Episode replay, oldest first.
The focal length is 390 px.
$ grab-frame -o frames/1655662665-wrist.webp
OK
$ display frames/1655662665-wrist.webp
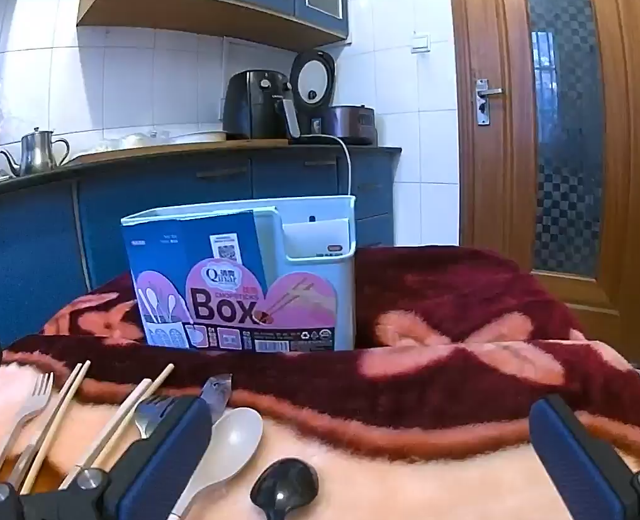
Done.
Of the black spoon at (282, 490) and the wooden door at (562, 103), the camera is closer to the black spoon.
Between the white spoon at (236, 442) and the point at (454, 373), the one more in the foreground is the white spoon at (236, 442).
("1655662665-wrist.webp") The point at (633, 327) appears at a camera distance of 1066 millimetres.
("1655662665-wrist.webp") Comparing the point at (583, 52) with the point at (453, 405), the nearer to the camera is the point at (453, 405).
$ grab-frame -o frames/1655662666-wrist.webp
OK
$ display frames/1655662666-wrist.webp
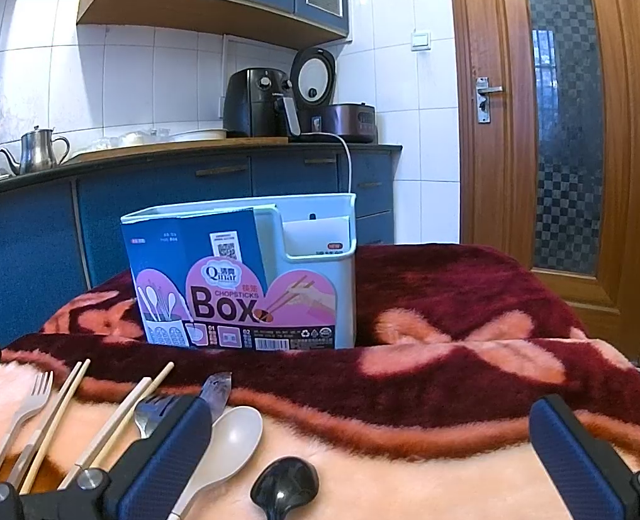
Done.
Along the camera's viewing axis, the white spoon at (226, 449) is 178 millimetres out.
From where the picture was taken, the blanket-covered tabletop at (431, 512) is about 127 millimetres away.
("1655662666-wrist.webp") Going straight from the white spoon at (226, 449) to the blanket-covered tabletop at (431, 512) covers 106 millimetres.
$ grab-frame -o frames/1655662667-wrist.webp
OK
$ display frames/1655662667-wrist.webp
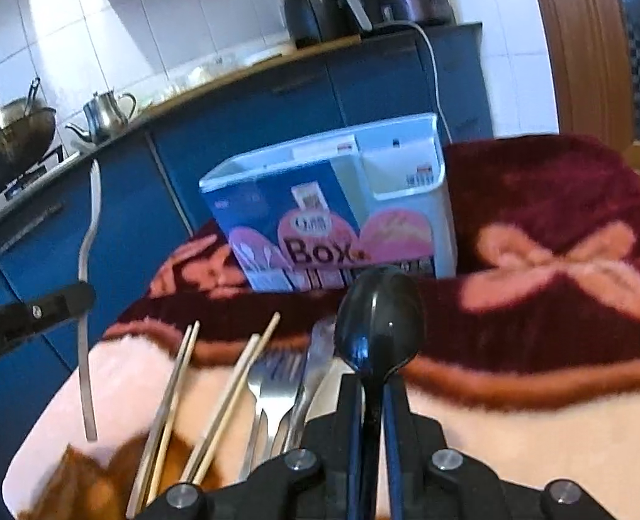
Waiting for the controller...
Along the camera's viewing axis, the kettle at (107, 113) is 938 millimetres out.
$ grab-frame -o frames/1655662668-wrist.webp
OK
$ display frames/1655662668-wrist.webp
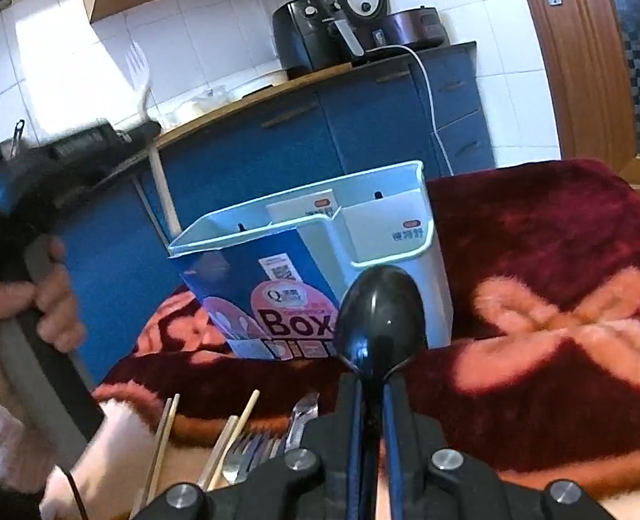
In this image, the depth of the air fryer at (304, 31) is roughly 1052 millimetres.
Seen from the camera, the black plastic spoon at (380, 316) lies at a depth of 121 millimetres.
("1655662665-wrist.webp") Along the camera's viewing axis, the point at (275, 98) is 1238 millimetres out.
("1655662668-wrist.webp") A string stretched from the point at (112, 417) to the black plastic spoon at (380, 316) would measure 320 millimetres.
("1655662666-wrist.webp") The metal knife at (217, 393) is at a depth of 231 millimetres.
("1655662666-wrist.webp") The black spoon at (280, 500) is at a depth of 136 millimetres.
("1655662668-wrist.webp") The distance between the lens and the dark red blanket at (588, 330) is 190 millimetres.
